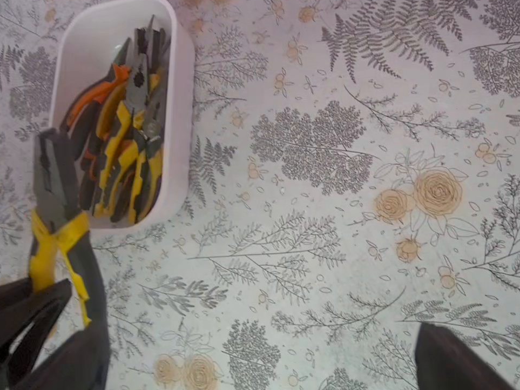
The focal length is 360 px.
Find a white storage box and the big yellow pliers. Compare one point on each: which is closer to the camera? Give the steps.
White storage box: at (104, 25), depth ≈ 45.8 cm
Big yellow pliers: at (57, 221), depth ≈ 22.5 cm
Depths: 22.5 < 45.8
Closer: big yellow pliers
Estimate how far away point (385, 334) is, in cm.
33.3
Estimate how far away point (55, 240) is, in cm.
23.4
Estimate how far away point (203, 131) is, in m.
0.441
